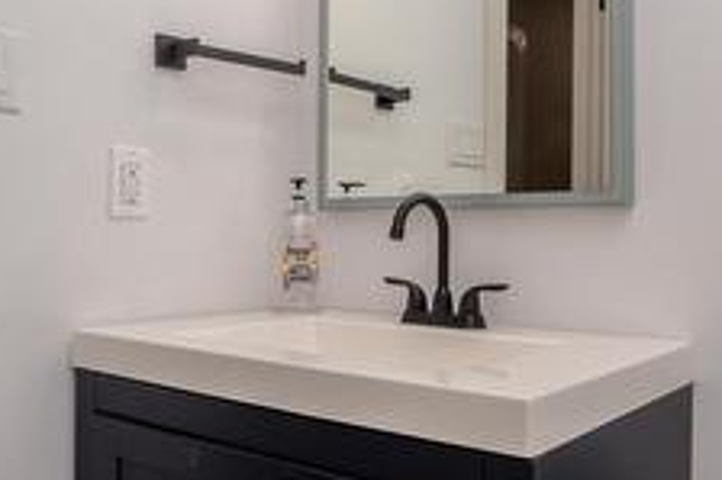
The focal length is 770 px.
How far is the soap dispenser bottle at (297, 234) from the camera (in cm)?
154.6
